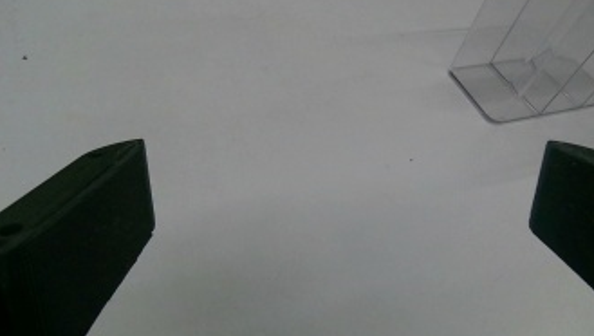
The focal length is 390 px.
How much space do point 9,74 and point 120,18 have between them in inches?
3.15

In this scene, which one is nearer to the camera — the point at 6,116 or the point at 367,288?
the point at 367,288

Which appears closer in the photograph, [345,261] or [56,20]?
[345,261]

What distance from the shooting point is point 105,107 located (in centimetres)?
22.6

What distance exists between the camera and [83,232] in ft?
0.227

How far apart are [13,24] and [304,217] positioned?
0.758 feet

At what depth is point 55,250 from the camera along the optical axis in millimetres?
63

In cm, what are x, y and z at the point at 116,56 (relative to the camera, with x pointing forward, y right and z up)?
(25.2, -11.5, 7.1)

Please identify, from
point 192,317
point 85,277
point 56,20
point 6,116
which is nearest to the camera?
point 85,277

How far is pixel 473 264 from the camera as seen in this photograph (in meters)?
0.194

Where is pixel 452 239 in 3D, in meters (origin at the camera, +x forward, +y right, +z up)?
(0.201, 0.081, -0.037)

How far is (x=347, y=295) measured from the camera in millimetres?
178

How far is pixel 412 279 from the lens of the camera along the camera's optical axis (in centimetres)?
18.6

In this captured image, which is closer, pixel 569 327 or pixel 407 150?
pixel 569 327

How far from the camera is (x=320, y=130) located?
235 millimetres

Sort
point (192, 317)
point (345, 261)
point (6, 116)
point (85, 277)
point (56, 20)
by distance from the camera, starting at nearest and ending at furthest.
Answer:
point (85, 277)
point (192, 317)
point (345, 261)
point (6, 116)
point (56, 20)

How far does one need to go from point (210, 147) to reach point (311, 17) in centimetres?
15.4

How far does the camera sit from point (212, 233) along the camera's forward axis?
0.616 ft

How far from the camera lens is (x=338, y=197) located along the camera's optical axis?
0.682 feet

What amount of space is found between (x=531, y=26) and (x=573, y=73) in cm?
4.9

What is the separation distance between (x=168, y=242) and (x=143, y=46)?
147 mm

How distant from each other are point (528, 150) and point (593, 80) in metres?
0.068

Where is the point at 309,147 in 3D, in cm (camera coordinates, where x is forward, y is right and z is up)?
(22.6, 0.8, 1.2)
